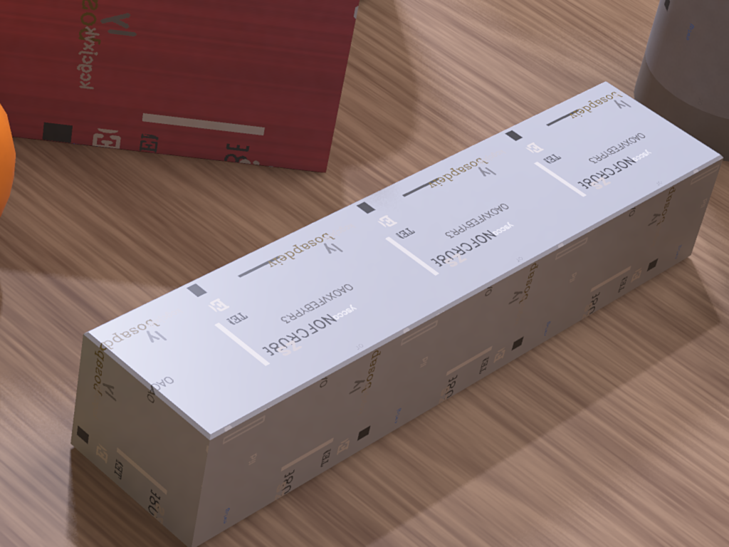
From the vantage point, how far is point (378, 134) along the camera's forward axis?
0.645m

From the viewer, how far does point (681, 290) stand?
0.610 m

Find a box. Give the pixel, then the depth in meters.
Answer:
(384,309), 0.523 meters

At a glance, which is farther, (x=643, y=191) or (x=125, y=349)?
(x=643, y=191)

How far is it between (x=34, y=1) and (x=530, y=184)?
142 millimetres

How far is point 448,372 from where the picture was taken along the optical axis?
0.548 meters

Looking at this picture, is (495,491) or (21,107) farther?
(21,107)

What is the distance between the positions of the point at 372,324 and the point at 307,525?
0.165ft

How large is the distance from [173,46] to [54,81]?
0.035m

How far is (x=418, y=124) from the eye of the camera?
0.652m

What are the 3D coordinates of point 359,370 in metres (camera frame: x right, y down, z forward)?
(-0.001, 0.023, 0.512)

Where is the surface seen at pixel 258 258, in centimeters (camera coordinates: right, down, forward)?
(-2.6, -0.4, 53.0)

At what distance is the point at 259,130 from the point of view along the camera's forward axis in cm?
61.4

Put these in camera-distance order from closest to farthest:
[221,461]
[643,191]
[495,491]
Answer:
1. [221,461]
2. [495,491]
3. [643,191]

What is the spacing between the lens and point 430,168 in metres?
0.572

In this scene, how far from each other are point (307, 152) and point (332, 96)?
20 millimetres

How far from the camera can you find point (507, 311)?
1.816ft

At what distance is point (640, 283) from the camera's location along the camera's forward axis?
60.7 cm
